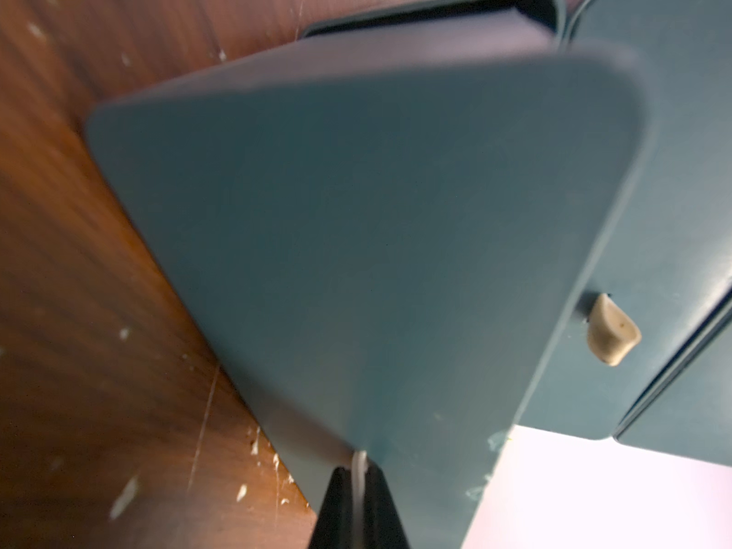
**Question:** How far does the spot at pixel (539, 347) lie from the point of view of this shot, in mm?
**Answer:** 65 mm

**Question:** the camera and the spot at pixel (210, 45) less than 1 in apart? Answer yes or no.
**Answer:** No

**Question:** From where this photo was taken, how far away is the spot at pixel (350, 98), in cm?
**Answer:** 4.6 cm

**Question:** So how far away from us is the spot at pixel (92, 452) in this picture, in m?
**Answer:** 0.052 m

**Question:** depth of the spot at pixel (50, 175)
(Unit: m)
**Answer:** 0.046 m

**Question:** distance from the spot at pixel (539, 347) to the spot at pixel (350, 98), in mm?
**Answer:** 57 mm

